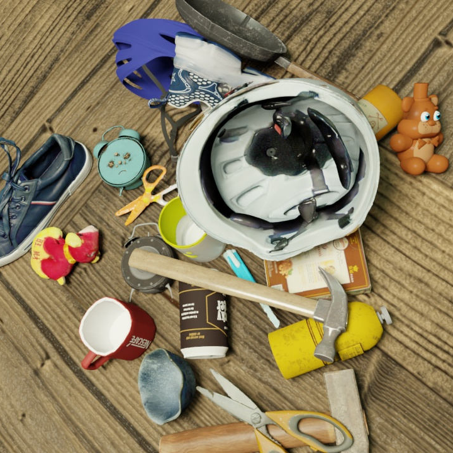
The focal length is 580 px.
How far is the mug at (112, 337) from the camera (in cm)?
89.2
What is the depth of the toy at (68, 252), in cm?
98.4
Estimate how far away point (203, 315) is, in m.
0.836
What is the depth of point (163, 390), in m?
0.831
